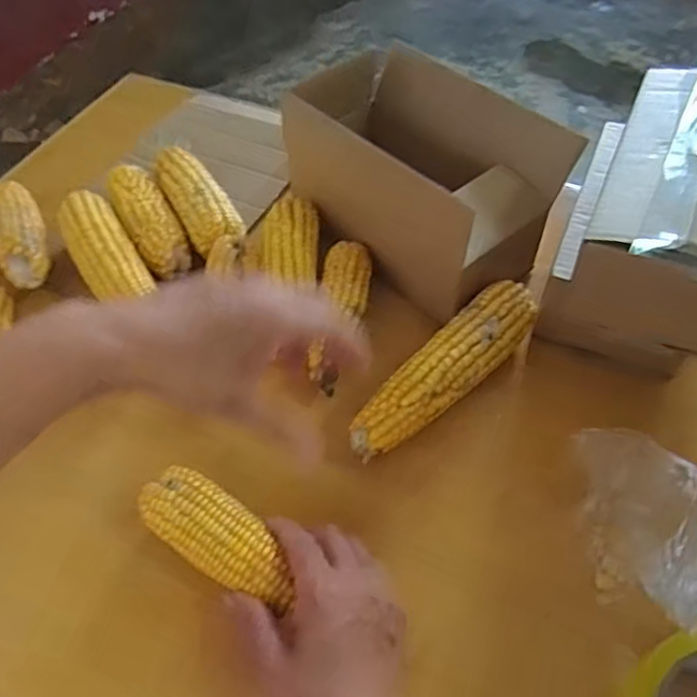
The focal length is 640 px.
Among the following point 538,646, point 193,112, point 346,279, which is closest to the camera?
point 538,646

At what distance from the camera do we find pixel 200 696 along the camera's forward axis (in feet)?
1.227

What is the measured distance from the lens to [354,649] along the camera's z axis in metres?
0.335

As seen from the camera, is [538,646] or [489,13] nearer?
[538,646]

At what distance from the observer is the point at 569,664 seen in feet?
1.202

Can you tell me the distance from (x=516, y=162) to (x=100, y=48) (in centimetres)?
202.3

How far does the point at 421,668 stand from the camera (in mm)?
376

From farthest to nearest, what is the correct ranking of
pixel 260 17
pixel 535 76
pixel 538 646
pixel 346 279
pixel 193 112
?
pixel 260 17, pixel 535 76, pixel 193 112, pixel 346 279, pixel 538 646

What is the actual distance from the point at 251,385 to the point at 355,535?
16.2 cm

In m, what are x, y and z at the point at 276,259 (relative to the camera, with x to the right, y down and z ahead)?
(-0.058, -0.072, 0.519)

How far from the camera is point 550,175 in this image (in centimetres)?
50.6

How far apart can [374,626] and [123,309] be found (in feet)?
0.703

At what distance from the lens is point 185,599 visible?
403mm

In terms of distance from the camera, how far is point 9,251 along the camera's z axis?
53.3cm

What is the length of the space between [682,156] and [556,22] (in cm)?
206.8

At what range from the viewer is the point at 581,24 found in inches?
85.54

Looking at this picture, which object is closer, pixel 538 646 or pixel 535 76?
pixel 538 646

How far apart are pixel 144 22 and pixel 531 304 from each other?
217.5 centimetres

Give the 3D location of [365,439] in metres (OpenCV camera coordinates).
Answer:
(0.011, 0.062, 0.434)

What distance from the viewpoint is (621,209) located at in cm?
39.4

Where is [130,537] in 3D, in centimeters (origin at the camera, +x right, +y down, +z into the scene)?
(-14.7, 12.8, 43.1)

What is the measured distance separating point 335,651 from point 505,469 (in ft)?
0.596

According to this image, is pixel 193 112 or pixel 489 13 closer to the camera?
pixel 193 112
